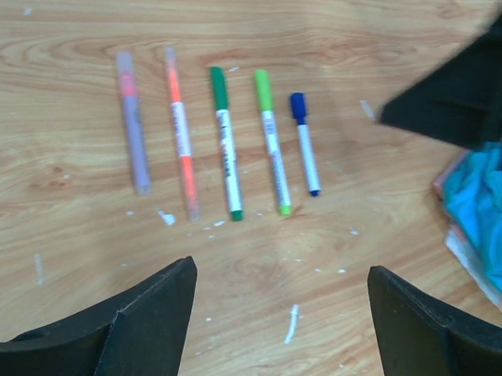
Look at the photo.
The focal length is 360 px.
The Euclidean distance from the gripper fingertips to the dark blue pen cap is 251 millimetres.
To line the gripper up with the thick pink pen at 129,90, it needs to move 126 millimetres to the left.
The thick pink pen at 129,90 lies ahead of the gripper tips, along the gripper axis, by 184 millimetres.
